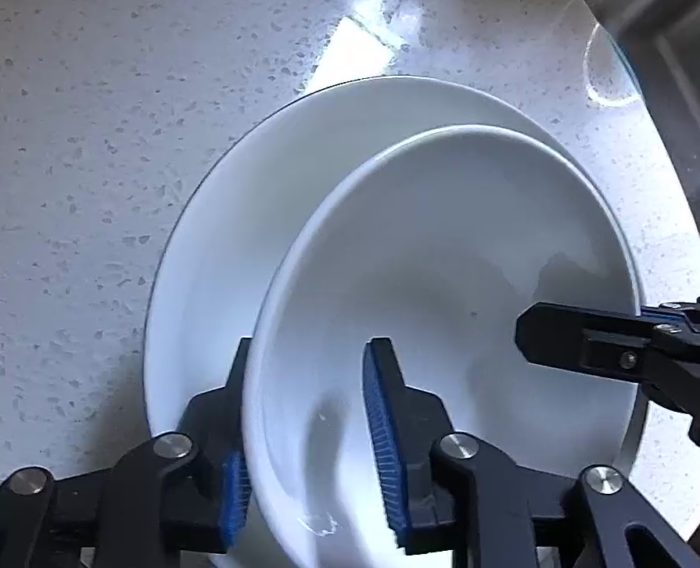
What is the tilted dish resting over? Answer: Another white dish
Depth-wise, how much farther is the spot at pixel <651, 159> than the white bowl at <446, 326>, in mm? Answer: 120
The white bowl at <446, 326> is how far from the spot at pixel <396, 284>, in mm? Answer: 22
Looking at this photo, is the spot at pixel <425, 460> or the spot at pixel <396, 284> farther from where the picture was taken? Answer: spot at pixel <396, 284>
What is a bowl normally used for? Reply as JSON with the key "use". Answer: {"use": "holding food"}
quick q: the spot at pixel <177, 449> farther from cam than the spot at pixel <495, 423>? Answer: No.
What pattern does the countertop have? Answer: The countertop is pale with small darker specks scattered across it.
